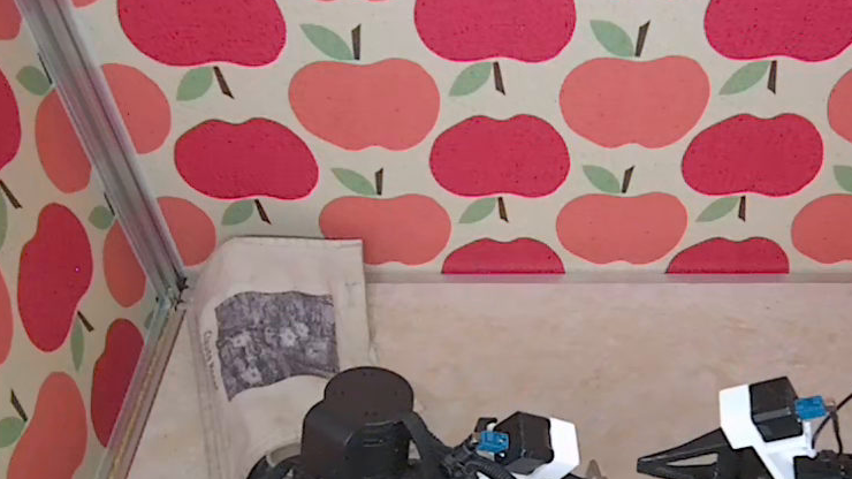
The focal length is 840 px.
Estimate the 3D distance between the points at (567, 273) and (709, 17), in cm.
42.4
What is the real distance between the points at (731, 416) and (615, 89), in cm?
63.6
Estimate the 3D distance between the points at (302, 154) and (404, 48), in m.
0.219
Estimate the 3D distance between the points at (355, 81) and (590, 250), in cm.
41.0
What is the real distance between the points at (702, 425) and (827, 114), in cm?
43.2
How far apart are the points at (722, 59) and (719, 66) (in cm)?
0.9
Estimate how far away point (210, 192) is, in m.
1.182
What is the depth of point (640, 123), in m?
1.089
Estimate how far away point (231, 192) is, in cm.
117.7
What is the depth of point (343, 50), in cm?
101.7
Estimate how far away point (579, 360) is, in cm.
115.9
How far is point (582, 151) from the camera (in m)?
1.129
